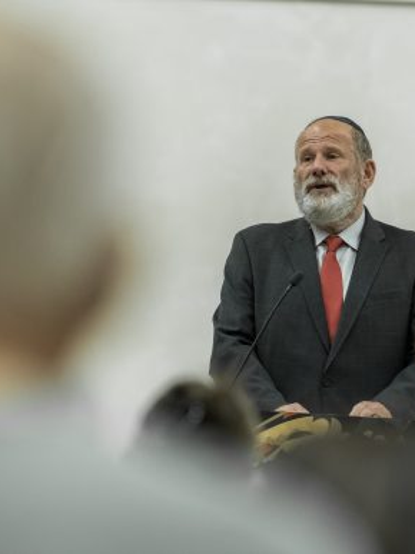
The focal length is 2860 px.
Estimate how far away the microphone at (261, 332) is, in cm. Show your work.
Edge pixels: (299, 272), (232, 378)
Physical size across the line of sight ~ 38.4 cm
Size in pixels = sqrt((299 - 232)**2 + (378 - 272)**2) = 125 px
Depth = focal length * physical size / size in pixels = 2860 * 38.4 / 125 = 878.6 cm
